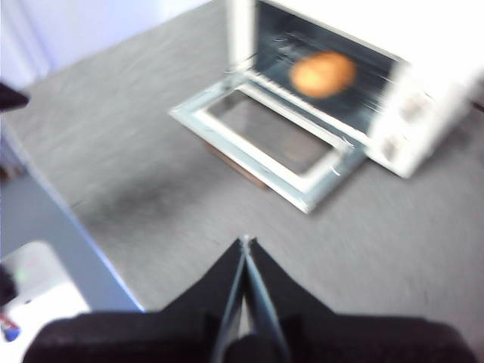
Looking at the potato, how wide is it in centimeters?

6.8 centimetres

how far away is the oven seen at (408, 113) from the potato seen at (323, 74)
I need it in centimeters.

13.8 centimetres

